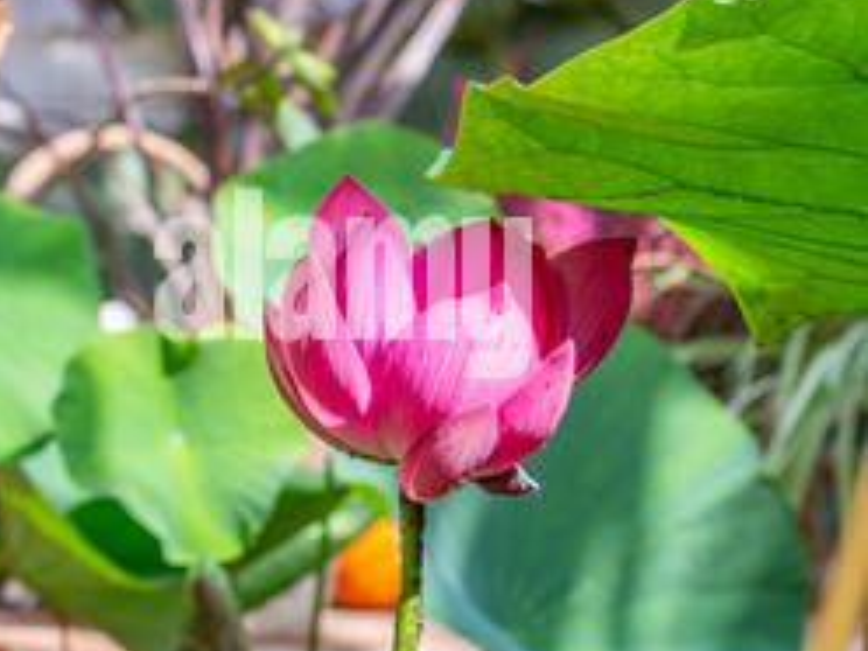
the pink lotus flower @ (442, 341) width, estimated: 14 cm
